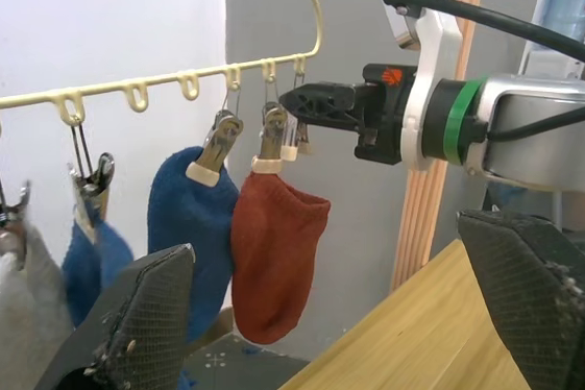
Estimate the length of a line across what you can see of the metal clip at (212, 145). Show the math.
True span ≈ 1.6 cm
Edge pixels: (204, 142), (228, 153)
Apparent span = √((228 - 204)² + (153 - 142)²) = 26 px
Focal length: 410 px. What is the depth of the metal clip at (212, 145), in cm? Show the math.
Depth = focal length · true span / apparent span = 410 · 1.6 / 26 = 25.2 cm
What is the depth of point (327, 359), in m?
0.407
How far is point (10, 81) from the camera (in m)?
0.747
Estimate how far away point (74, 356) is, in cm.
6.3
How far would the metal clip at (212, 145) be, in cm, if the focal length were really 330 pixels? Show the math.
Depth = focal length · true span / apparent span = 330 · 1.6 / 26 = 20.3 cm
